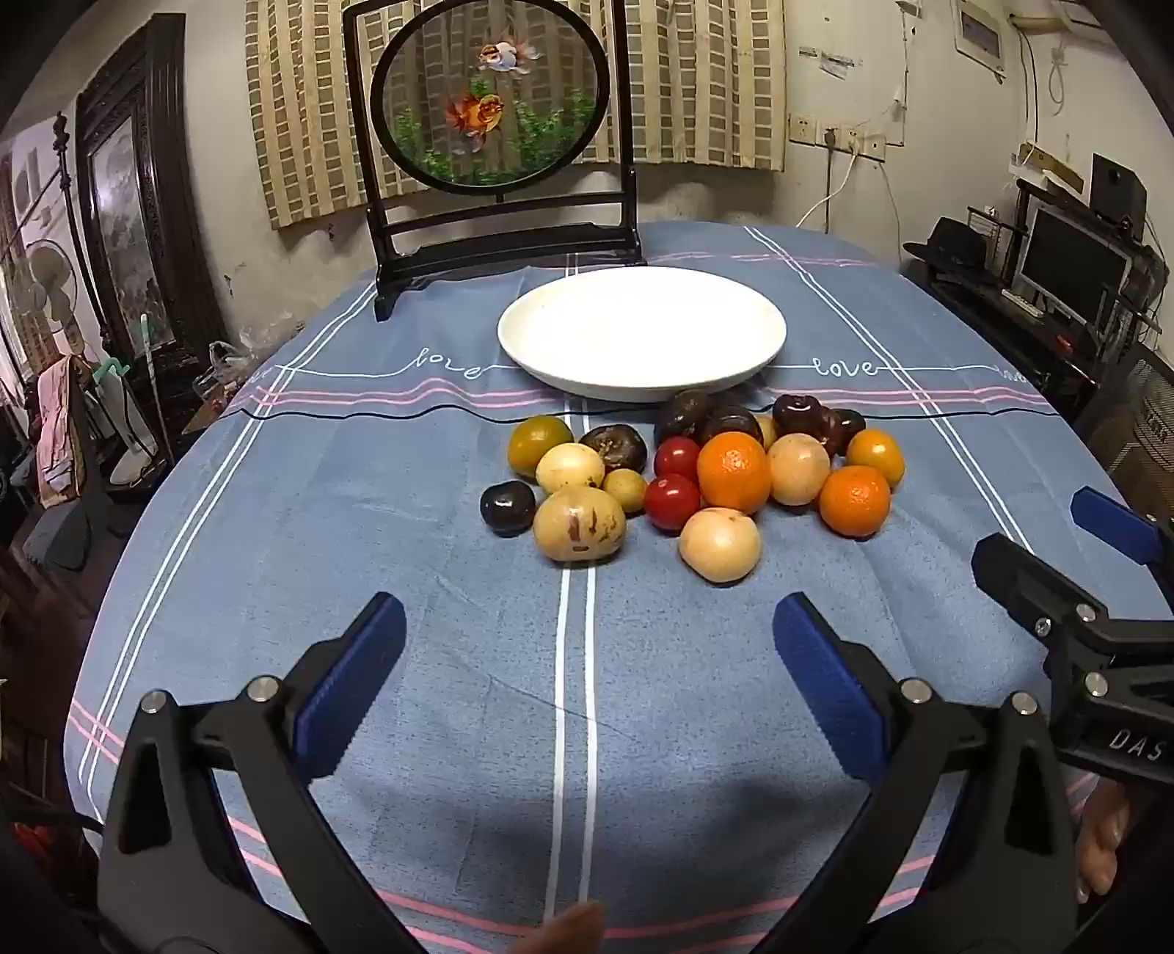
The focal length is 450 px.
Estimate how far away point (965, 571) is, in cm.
19.0
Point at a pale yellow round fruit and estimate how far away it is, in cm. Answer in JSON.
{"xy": [720, 545], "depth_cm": 20.9}
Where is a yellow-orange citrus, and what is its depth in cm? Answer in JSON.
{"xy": [875, 457], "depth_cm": 24.2}
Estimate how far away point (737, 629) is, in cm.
19.6
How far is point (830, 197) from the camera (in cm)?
101.5
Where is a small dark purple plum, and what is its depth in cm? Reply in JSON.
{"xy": [508, 507], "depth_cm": 24.5}
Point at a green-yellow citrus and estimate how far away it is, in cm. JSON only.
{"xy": [540, 446], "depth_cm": 26.9}
